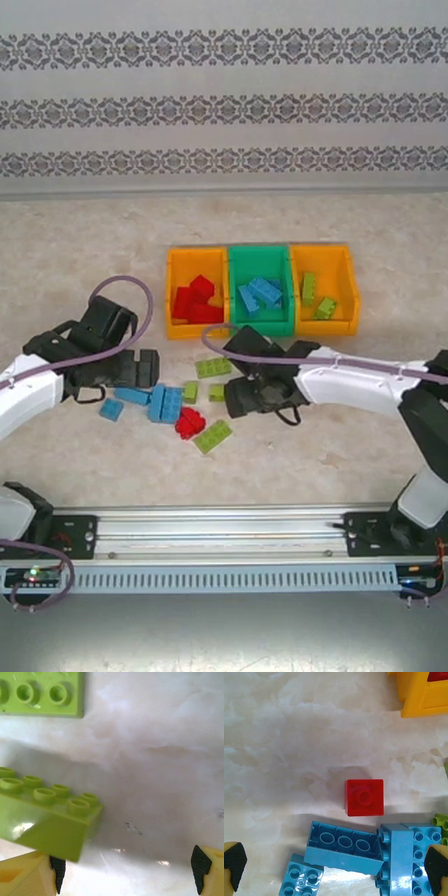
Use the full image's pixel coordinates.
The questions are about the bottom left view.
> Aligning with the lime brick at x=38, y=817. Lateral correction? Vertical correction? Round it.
4 centimeters left, 3 centimeters up
